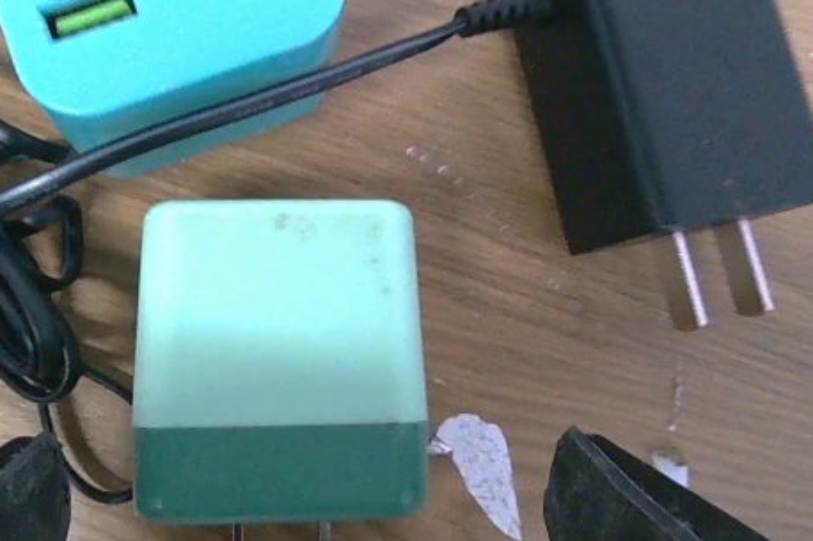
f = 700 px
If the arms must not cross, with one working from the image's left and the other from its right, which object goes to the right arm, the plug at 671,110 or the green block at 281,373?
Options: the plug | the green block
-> the plug
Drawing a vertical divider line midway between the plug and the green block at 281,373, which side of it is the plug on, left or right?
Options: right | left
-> right
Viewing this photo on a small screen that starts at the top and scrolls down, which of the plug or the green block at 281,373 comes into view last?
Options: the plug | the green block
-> the green block
